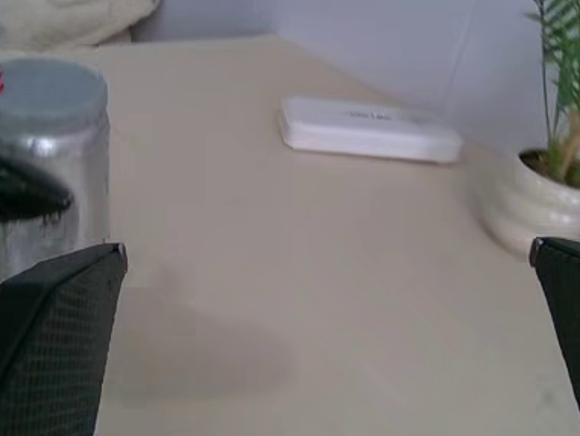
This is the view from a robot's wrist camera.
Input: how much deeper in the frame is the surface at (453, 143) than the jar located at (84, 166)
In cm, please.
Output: around 40.4 cm
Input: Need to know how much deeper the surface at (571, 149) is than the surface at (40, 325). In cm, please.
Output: around 47.0 cm
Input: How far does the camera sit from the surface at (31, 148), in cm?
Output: around 25.8 cm
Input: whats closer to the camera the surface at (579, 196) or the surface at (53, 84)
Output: the surface at (53, 84)
